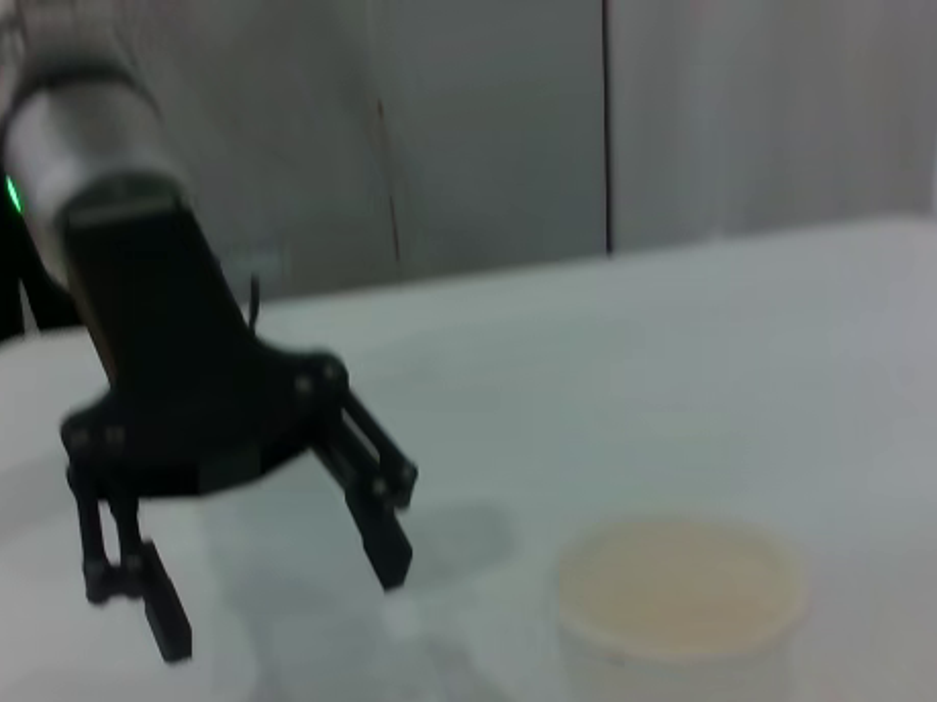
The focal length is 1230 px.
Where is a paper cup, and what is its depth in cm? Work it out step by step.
Position in the image: (680, 611)
Edges: (570, 687), (784, 687)
Apparent size = 784 − 570 = 214 px
True size ≈ 6.1 cm
Depth = focal length × true size / apparent size = 1230 × 6.1 / 214 = 35.1 cm
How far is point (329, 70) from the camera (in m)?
1.229
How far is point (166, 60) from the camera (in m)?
1.211
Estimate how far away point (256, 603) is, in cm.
50.9
